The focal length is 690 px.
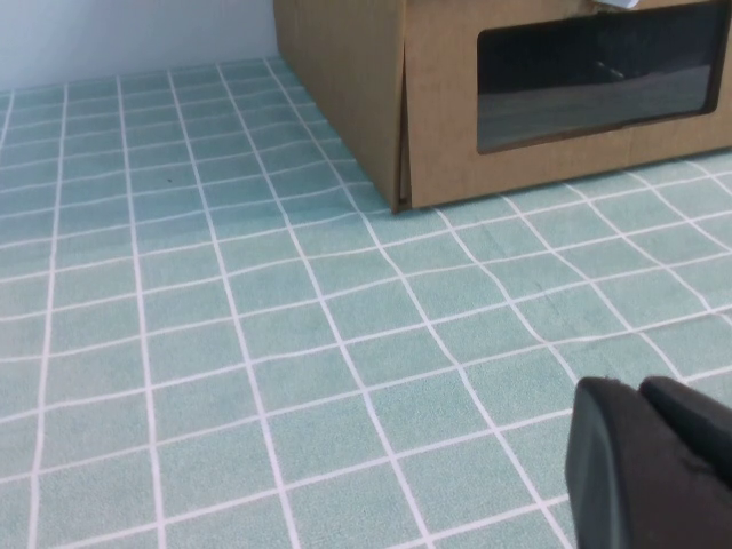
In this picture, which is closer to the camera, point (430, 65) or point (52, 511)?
point (52, 511)

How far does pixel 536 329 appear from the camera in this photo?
348 millimetres

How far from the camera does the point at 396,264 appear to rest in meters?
0.40

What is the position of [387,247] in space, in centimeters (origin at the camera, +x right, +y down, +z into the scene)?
(1.7, -2.1, 41.1)

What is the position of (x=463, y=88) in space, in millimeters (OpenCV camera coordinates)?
(62, -115, 411)

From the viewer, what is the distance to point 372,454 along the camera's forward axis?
28.7 centimetres

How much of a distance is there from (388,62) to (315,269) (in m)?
0.13

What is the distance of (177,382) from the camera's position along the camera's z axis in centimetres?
32.4

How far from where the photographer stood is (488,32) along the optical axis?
1.332ft

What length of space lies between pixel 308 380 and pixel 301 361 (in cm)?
1.3

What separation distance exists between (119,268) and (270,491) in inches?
7.27

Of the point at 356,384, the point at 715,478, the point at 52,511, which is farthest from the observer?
the point at 356,384

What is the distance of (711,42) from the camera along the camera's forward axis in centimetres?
45.4

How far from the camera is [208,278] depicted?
389 mm

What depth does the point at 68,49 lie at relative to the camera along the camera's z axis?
0.64 m

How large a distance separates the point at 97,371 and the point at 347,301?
0.420 feet

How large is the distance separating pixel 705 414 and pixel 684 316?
0.918ft

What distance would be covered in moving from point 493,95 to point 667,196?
0.432ft

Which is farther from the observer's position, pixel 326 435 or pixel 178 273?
pixel 178 273

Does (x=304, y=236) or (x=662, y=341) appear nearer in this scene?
(x=662, y=341)

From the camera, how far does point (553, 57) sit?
435 millimetres

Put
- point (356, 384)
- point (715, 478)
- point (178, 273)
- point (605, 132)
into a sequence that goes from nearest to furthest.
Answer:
point (715, 478)
point (356, 384)
point (178, 273)
point (605, 132)

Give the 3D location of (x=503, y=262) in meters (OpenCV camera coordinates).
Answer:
(0.083, -0.012, 0.395)
